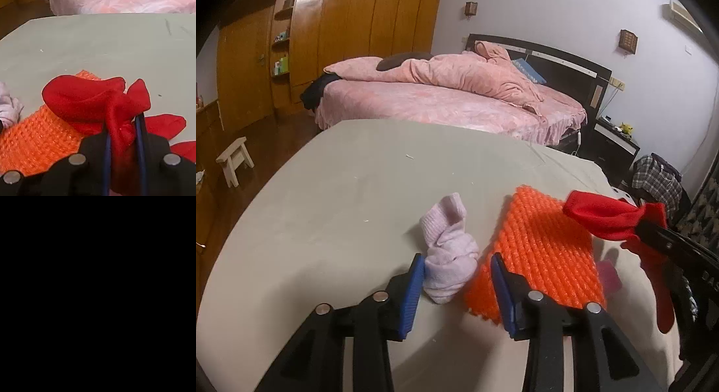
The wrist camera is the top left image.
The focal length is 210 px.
nearer to lens (pixel (19,192) / the red cloth at (102,105)) = pixel (19,192)
3D dist pixel (181,62) to the red cloth at (102,105) (cm) = 16
pixel (31,189) ↔ pixel (75,43) distance (cm) = 30
